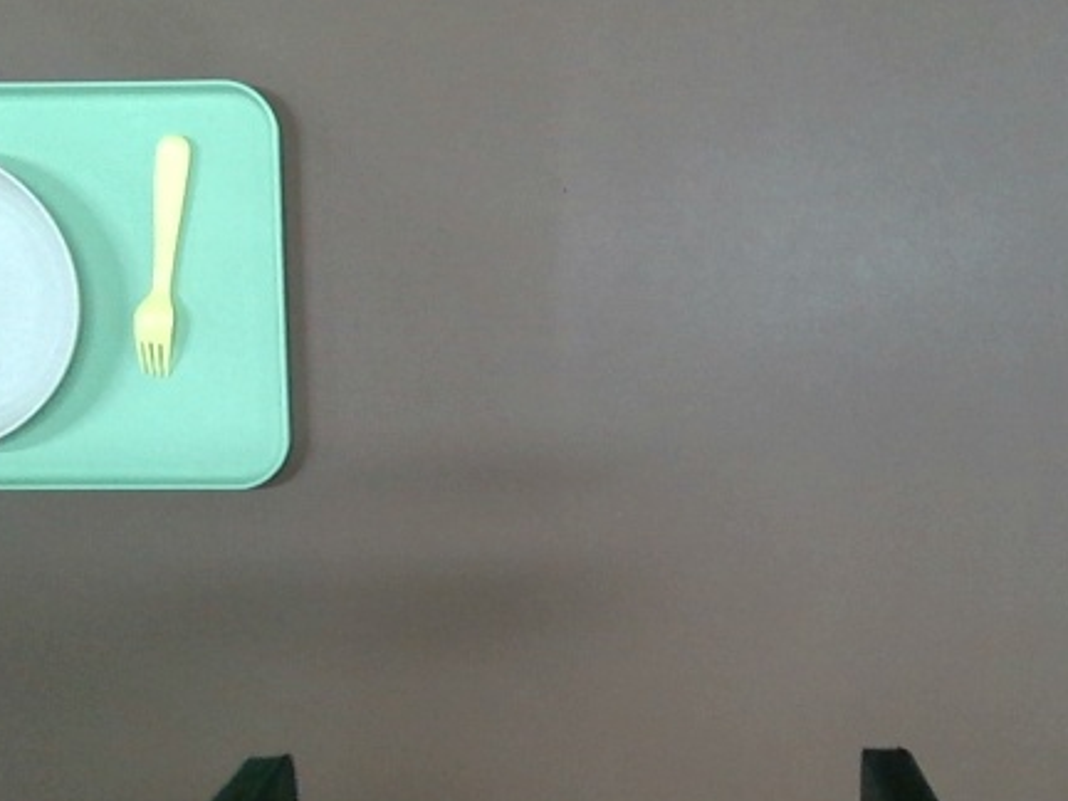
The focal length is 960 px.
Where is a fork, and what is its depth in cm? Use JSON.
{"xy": [174, 154], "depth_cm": 61.7}
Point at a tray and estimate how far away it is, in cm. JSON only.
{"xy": [206, 426], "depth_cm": 63.6}
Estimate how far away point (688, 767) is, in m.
0.653
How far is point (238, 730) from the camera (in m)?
0.656
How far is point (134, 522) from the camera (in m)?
0.645
